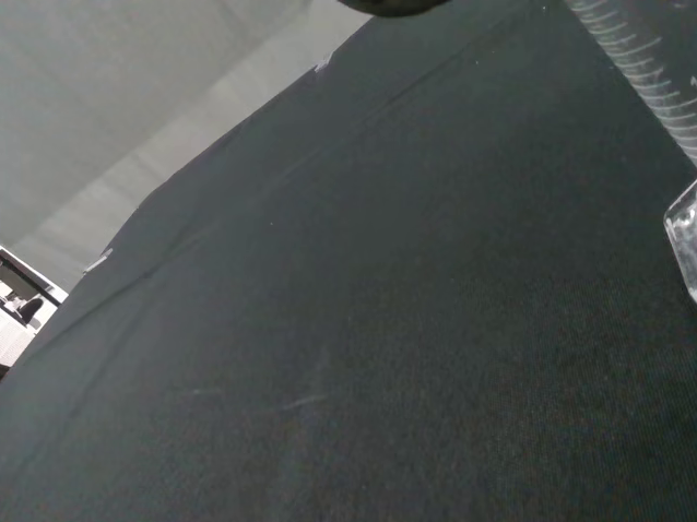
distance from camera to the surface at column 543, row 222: 0.22 metres
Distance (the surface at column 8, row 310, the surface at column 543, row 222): 3.39 metres
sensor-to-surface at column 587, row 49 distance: 0.29 metres
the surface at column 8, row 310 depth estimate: 3.16 metres
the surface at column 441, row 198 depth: 0.28 metres
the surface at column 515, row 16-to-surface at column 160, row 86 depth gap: 1.18 metres
